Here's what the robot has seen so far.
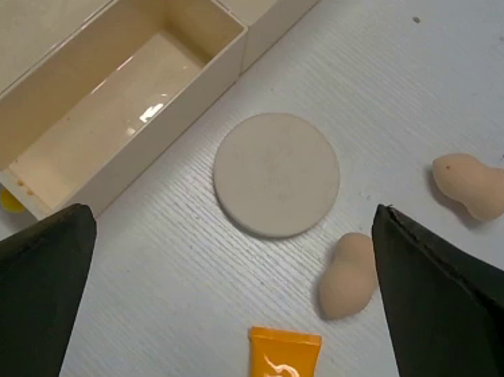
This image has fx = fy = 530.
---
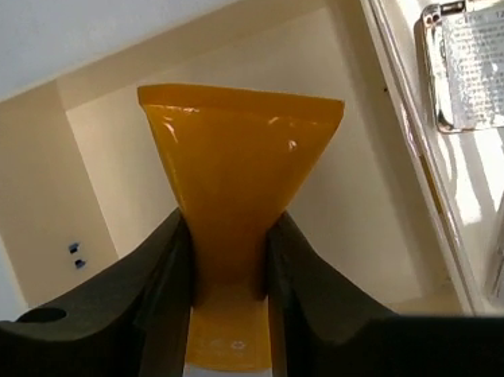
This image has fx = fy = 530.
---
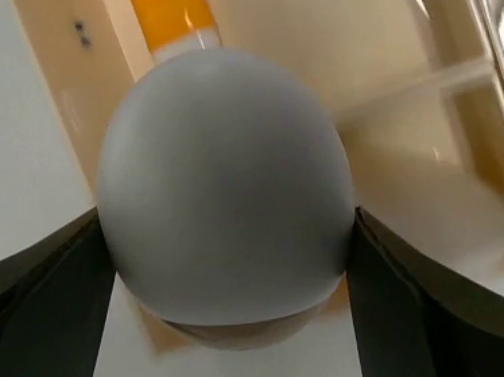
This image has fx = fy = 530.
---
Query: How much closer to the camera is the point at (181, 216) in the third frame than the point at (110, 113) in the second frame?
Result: 14.6 cm
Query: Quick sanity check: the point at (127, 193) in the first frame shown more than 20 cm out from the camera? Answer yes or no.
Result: yes
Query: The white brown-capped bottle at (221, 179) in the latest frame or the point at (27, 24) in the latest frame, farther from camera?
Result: the point at (27, 24) in the latest frame
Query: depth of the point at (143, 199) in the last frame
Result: about 12.1 cm
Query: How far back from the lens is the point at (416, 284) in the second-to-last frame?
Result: about 24.6 cm
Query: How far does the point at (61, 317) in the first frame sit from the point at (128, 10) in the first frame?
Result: about 26.0 cm
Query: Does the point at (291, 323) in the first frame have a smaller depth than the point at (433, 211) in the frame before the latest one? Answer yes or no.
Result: no
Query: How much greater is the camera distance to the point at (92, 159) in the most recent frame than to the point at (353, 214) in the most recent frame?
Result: about 9.3 cm
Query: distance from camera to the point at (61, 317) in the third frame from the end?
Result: about 12.7 cm
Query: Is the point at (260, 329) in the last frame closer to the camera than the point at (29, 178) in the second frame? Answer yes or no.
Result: yes
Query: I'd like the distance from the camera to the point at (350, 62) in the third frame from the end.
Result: about 40.5 cm
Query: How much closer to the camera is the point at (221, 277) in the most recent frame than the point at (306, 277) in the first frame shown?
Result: 23.2 cm
